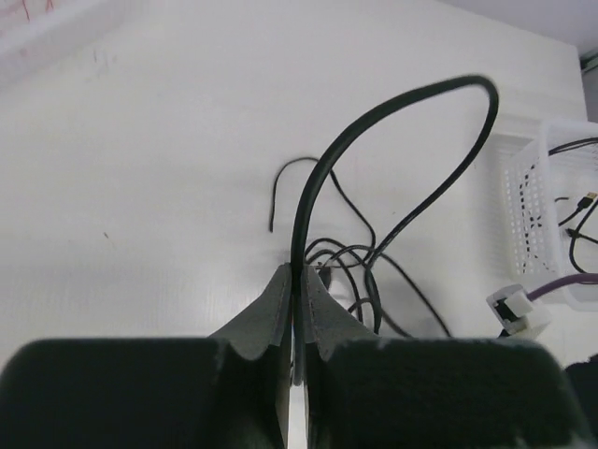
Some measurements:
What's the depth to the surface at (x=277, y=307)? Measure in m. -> 0.096
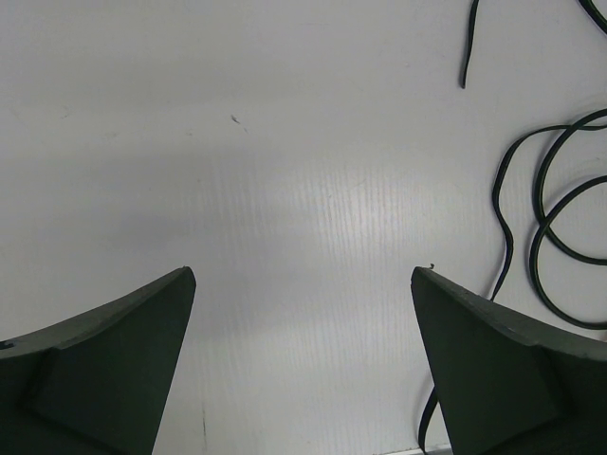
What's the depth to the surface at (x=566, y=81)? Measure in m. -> 0.283
